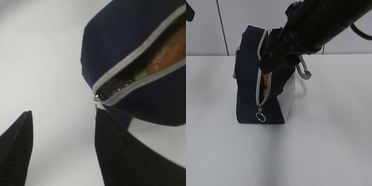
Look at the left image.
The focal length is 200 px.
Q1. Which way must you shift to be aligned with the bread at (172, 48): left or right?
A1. Right

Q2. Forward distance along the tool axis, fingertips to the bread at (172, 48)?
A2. 15.6 centimetres

